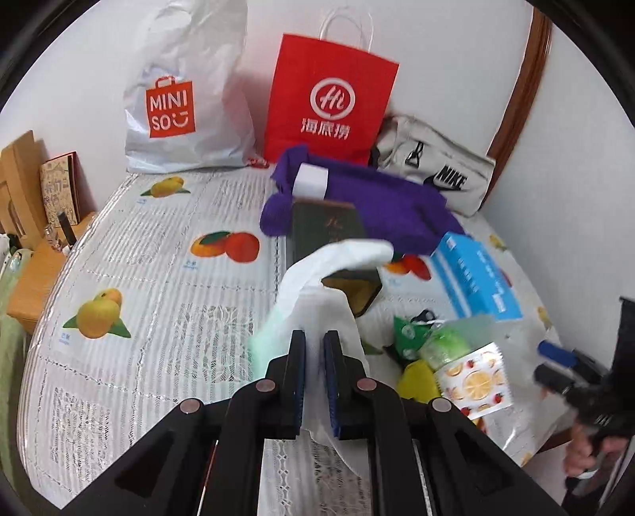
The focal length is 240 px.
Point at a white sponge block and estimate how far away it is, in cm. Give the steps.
Location: (312, 181)
Opposite edges: (295, 179), (327, 187)
Apparent size = √((327 − 295)² + (187 − 179)²) = 33 px
Actual size ≈ 5.0 cm
Distance from the camera = focal length × actual size ÷ apparent size = 240 × 5.0 ÷ 33 = 36.4 cm
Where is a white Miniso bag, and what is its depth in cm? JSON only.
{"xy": [183, 102], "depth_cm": 25.1}
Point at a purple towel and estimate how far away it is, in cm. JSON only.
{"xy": [380, 202], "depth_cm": 43.3}
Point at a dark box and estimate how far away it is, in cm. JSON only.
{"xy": [330, 234], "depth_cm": 23.2}
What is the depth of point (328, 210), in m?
0.260
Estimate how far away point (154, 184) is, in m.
0.328
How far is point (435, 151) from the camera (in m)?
0.441
